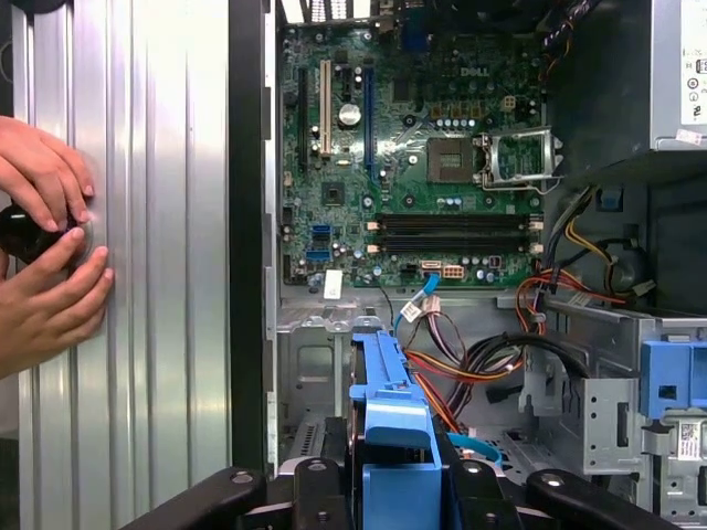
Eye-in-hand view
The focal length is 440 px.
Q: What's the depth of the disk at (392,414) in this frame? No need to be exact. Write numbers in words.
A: twelve centimetres
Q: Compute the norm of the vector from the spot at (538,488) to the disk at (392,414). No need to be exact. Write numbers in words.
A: four centimetres
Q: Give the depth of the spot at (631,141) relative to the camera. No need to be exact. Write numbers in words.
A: twenty-nine centimetres
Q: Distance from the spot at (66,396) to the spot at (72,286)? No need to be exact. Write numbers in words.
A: twelve centimetres
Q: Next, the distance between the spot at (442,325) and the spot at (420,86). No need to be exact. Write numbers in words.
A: twenty-three centimetres
